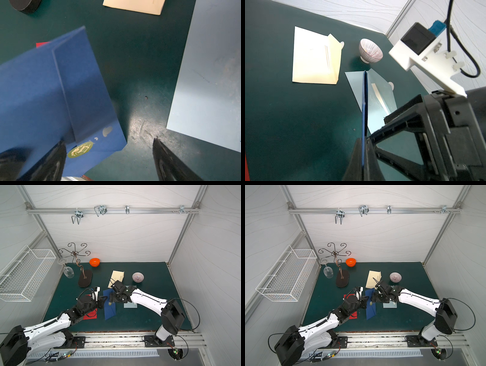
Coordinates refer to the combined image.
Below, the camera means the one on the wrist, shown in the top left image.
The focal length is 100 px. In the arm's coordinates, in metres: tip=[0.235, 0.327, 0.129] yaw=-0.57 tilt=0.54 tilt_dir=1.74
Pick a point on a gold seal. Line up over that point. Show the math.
Gold seal: pixel (80, 149)
Where the gripper would land: (129, 112)
Offset right in the image ≈ -0.042 m
Offset up in the image ≈ -0.022 m
Image right, in the arm's axes = (cos(yaw), sin(yaw)) = (cos(-0.57), sin(-0.57)) = (0.842, -0.540)
Image up, in the arm's axes = (-sin(yaw), cos(yaw)) = (0.540, 0.842)
Move = offset right · image right + offset up · image up = -0.042 · (0.842, -0.540) + (-0.022) · (0.540, 0.842) = (-0.047, 0.004) m
Goal = tip + move = (0.235, 0.327) + (-0.047, 0.004) = (0.188, 0.331) m
Distance to move = √((-0.047)² + 0.004²) = 0.047 m
Lined up before the move (within 0.02 m)? 0.047 ≥ 0.02, so no
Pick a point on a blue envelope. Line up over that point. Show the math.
Blue envelope: pixel (23, 102)
Where the gripper would land: (129, 112)
Offset right in the image ≈ -0.039 m
Offset up in the image ≈ 0.044 m
Image right, in the arm's axes = (cos(yaw), sin(yaw)) = (cos(-0.57), sin(-0.57)) = (0.842, -0.540)
Image up, in the arm's axes = (-sin(yaw), cos(yaw)) = (0.540, 0.842)
Move = offset right · image right + offset up · image up = -0.039 · (0.842, -0.540) + 0.044 · (0.540, 0.842) = (-0.009, 0.058) m
Goal = tip + move = (0.235, 0.327) + (-0.009, 0.058) = (0.226, 0.385) m
Distance to move = √((-0.009)² + 0.058²) = 0.059 m
Lined up before the move (within 0.02 m)? 0.059 ≥ 0.02, so no
